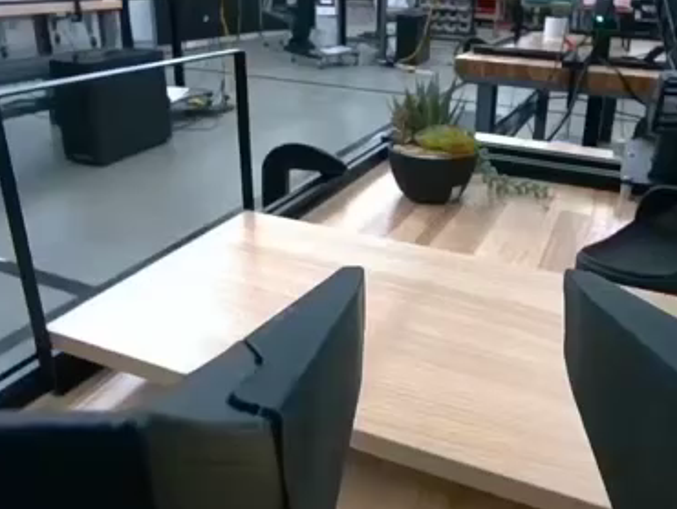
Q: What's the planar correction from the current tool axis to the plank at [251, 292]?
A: 120 mm left, 135 mm down
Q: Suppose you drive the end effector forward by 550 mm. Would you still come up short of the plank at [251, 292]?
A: no
